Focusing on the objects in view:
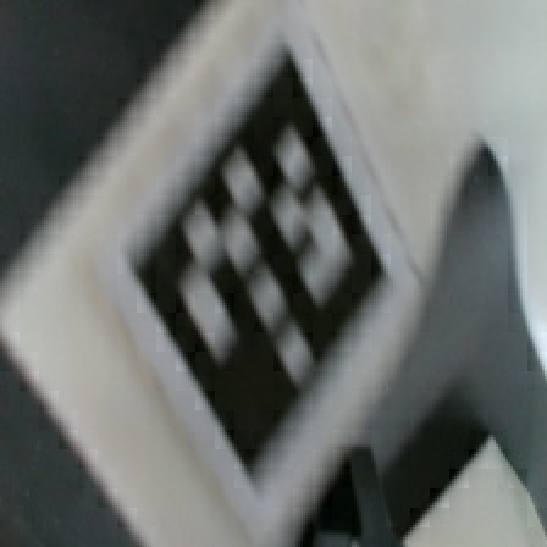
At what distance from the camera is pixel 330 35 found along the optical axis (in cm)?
8.9

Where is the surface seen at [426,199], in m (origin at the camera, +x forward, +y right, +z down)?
(0.100, 0.038, -0.010)

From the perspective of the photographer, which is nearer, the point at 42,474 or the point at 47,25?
the point at 47,25

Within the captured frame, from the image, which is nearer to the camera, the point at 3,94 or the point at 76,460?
the point at 3,94

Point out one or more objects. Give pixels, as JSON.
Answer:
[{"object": "checkered tag", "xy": [257, 245]}]

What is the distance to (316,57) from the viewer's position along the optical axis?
3.55 inches

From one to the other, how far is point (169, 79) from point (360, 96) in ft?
0.150

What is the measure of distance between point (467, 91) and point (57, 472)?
142 millimetres

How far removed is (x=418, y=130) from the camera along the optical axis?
9.5 cm

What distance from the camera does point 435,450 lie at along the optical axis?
124 millimetres

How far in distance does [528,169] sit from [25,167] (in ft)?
0.429

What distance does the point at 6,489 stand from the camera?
0.444 ft

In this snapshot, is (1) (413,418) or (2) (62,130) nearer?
(2) (62,130)

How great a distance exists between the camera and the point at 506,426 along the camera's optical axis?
120mm

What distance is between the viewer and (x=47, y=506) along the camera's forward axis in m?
0.137

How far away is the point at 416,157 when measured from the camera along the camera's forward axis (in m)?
0.097

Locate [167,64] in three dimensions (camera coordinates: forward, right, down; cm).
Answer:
(9.4, -2.7, -2.8)
